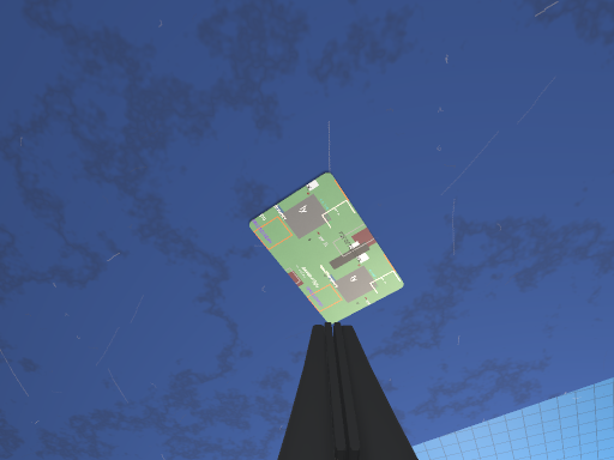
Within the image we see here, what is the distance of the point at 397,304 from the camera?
0.705 feet

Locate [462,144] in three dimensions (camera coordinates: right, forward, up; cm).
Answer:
(7.8, 17.3, 4.3)

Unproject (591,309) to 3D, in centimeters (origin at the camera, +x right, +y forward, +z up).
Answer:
(18.0, 21.7, -5.0)

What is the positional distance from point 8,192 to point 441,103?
0.747 ft

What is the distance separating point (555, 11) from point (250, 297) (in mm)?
208

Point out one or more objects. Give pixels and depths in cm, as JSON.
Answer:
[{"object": "card", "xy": [326, 249], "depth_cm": 19.7}]

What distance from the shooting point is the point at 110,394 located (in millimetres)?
247

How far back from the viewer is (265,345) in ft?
0.750

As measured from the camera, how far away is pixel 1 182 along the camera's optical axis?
181 mm

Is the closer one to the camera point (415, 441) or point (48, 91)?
point (48, 91)

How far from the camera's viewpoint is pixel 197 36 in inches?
6.02

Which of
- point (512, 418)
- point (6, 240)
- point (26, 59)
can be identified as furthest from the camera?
point (512, 418)

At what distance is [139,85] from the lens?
6.35 inches

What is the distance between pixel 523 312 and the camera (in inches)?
8.56

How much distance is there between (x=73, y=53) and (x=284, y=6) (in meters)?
0.098

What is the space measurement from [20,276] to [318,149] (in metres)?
0.192

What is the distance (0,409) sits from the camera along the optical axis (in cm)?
25.3

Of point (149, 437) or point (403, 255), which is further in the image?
point (149, 437)
